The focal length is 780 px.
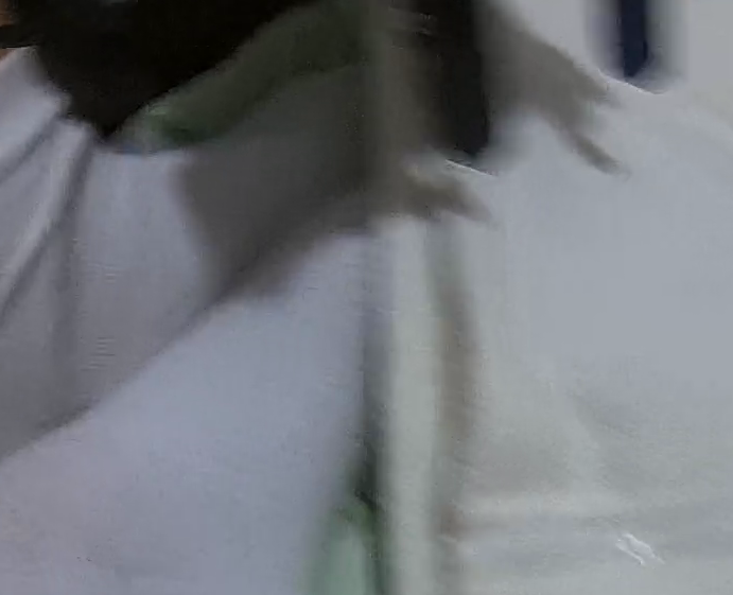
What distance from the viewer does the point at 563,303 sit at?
226mm

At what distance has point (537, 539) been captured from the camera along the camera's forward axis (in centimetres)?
18.8

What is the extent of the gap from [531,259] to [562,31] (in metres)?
0.13

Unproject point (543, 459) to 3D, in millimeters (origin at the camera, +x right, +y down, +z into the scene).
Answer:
(46, 41, 198)

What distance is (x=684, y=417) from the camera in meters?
0.20

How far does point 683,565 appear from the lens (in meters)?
0.18

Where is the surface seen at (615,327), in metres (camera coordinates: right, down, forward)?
(0.072, 0.007, 0.221)

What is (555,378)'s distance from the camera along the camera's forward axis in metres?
0.21

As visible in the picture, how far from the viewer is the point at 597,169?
0.26m

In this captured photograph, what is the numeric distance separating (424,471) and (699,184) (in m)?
0.14

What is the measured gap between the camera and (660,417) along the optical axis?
20.5cm

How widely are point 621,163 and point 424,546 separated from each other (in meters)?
0.15

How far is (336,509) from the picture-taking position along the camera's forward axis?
20.5 centimetres

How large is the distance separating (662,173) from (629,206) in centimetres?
2.1

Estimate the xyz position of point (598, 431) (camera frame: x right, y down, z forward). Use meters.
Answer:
(0.062, 0.035, 0.203)

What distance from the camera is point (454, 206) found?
0.24 m

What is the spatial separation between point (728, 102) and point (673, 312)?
10.6cm
